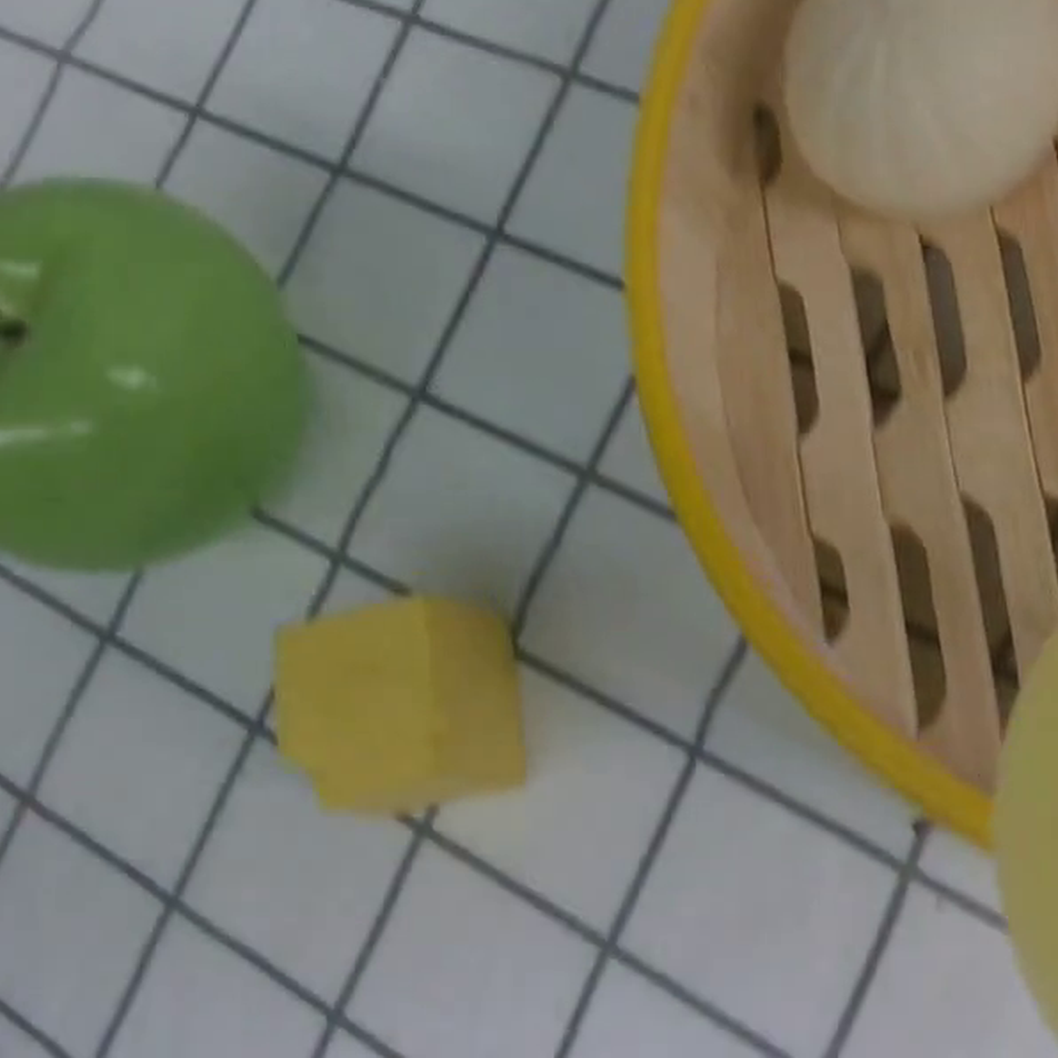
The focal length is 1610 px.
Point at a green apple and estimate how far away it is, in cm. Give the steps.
Position in the image: (93, 354)
Opposite edges: (18, 187), (159, 557)
Size in pixels = sqrt((159 - 18)^2 + (557 - 187)^2) = 396 px
True size: about 8.3 cm
Depth = focal length * true size / size in pixels = 1610 * 8.3 / 396 = 33.7 cm
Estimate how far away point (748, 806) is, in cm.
31.9
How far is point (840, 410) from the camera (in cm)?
30.1
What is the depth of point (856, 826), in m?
0.310
